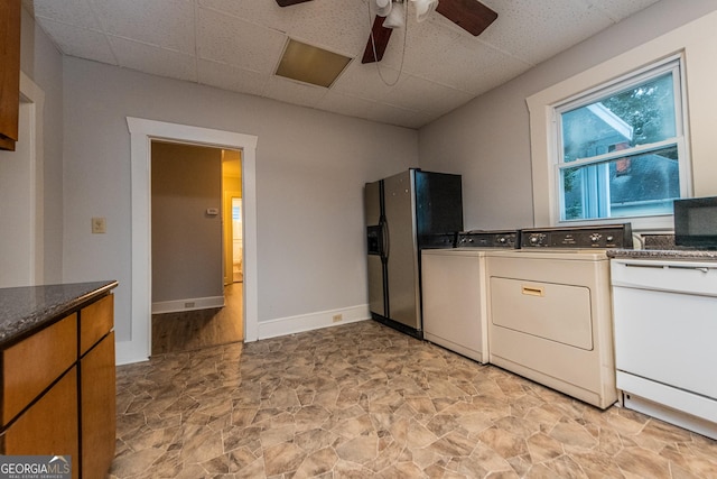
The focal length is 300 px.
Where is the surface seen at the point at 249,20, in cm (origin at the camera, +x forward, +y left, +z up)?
(203, 75, 150)

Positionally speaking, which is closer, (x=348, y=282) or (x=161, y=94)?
(x=161, y=94)

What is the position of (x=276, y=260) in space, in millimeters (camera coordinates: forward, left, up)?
(3117, 866, -224)

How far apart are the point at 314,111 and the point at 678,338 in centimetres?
342

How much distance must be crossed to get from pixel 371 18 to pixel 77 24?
1.99 metres

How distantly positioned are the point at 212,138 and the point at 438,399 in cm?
286

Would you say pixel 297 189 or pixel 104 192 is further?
pixel 297 189

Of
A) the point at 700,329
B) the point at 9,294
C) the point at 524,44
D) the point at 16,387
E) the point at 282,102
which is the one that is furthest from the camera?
the point at 282,102

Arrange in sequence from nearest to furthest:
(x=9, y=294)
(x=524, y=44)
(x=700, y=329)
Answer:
(x=9, y=294), (x=700, y=329), (x=524, y=44)

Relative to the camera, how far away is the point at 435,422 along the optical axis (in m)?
1.60

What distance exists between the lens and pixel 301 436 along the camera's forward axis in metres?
1.51

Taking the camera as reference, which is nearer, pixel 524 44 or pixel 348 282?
pixel 524 44

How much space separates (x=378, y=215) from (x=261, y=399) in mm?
2136

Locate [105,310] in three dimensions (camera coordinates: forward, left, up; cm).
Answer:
(126, 107, -30)

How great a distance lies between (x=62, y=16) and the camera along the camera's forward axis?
1.94 meters

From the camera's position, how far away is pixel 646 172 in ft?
6.86

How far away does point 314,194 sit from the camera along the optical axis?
334cm

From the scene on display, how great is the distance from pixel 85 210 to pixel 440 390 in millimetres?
3005

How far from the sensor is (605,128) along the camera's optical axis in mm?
2328

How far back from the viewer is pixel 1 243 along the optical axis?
1835mm

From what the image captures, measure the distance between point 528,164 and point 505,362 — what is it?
1752 millimetres

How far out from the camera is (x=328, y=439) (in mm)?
1487

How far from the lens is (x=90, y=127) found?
2.40 metres
